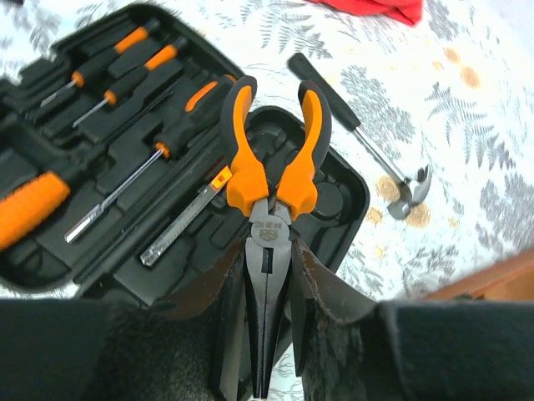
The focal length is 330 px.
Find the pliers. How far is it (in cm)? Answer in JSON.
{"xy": [268, 244], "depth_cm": 12.8}
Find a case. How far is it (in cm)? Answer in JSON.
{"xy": [101, 266], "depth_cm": 23.2}
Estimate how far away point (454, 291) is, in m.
0.316
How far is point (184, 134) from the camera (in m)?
0.280
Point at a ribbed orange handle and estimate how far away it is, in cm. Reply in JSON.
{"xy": [30, 204], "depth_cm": 22.9}
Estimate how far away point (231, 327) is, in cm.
9.5
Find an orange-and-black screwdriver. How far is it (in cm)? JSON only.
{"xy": [97, 64], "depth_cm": 27.8}
